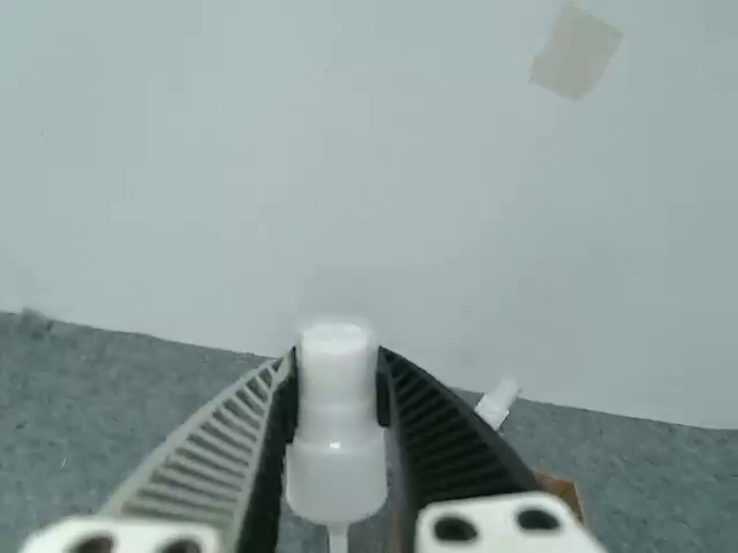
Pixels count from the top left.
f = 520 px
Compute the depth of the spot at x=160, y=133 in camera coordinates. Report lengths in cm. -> 43 cm
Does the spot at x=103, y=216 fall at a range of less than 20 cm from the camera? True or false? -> False
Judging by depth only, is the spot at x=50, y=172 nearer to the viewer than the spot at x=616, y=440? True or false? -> True
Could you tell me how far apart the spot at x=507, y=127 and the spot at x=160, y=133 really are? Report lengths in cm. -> 29 cm
